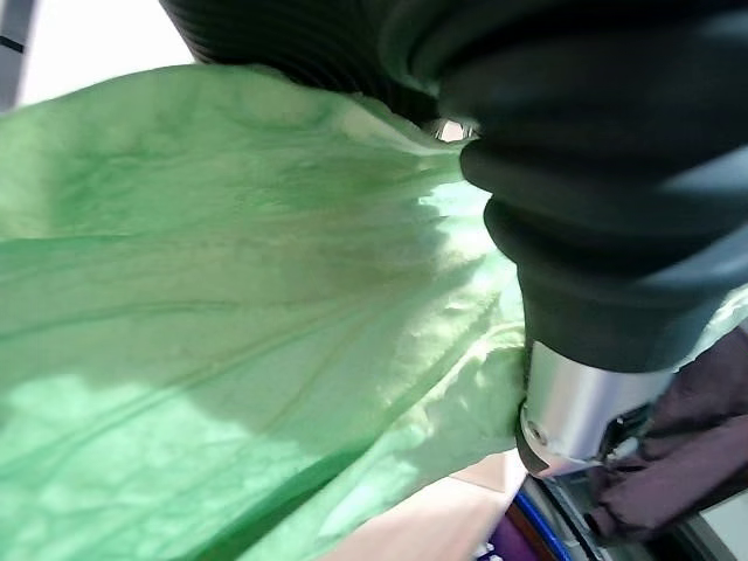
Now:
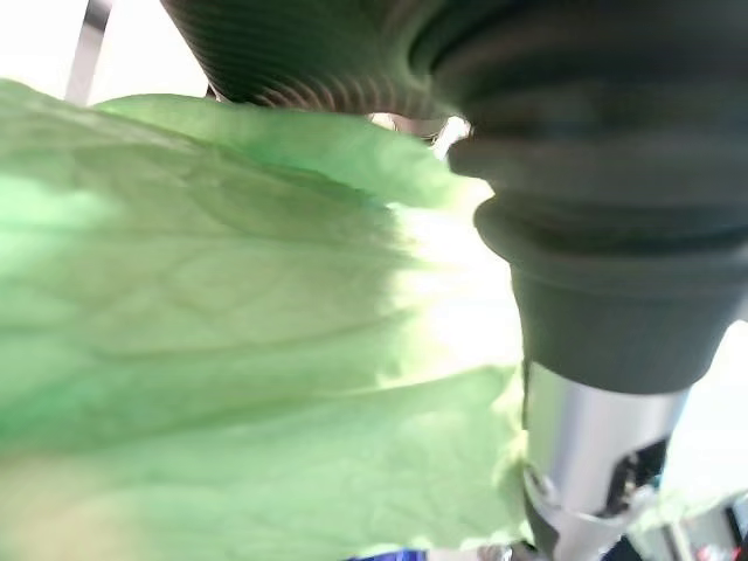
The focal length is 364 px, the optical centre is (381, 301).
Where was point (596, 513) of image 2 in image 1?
on the gripper
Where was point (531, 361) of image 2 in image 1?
on the gripper
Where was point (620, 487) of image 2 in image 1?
on the gripper
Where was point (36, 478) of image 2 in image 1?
out of view
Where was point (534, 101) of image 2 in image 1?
on the gripper
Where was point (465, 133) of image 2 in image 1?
moved
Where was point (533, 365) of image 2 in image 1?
on the gripper
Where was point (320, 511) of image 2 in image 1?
out of view
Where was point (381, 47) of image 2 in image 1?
moved
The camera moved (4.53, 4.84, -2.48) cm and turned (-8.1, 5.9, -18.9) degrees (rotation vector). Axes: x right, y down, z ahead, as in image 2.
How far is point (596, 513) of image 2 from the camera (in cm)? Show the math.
Match in image 1: it moves with the camera, so can't triangulate
Depth ~ 8.5 cm
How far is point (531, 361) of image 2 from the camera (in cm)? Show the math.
Match in image 1: it moves with the camera, so can't triangulate
Depth ~ 7.7 cm
